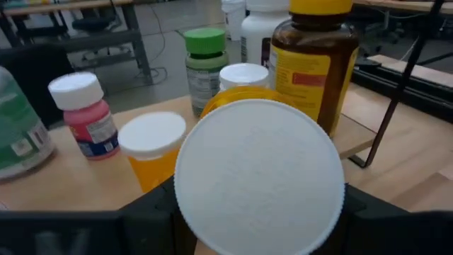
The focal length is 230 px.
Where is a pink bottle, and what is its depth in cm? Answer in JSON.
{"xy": [74, 88], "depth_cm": 18.6}
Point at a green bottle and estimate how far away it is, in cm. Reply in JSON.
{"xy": [25, 144], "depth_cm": 20.4}
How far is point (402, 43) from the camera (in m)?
3.10
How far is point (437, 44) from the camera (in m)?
2.65
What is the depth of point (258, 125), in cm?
6.5
